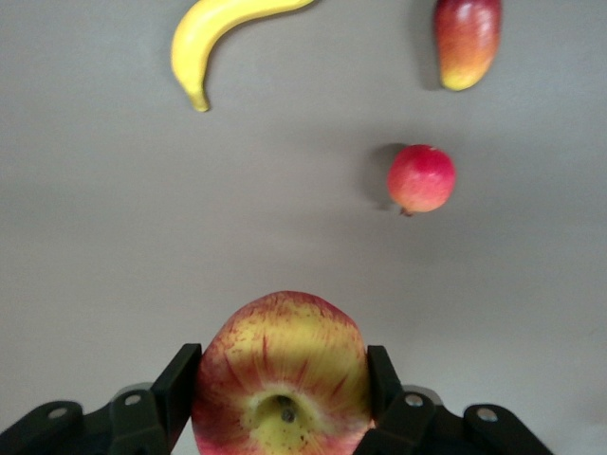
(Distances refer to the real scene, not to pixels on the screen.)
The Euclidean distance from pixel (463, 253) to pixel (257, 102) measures 34.7cm.
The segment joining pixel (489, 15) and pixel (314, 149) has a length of 23.1cm.
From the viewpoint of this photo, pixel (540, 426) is 64.1cm away.
